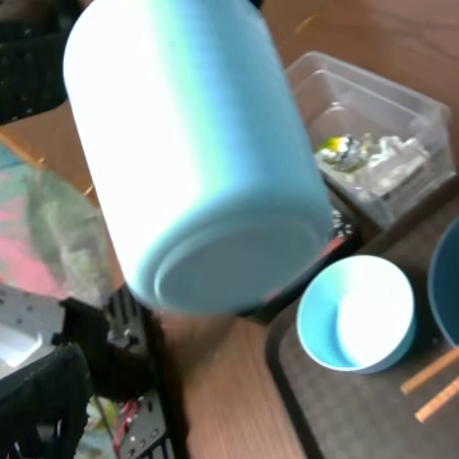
<question>Along the horizontal axis, does the gripper sit right of the light blue cup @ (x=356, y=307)? Write 1 for yes and 0 for no.</question>
<answer>0</answer>
<question>Is the black tray @ (x=351, y=409) left of the robot's gripper in this frame? Write 1 for yes and 0 for no.</question>
<answer>0</answer>
<question>If the goal is to close the gap to the black tray @ (x=351, y=409), should the gripper travel up or down in the image?</question>
<answer>down</answer>
<question>Does moving the gripper forward 0.2 m result in the fingertips stopping short of the light blue cup? Write 1 for yes and 0 for no.</question>
<answer>1</answer>
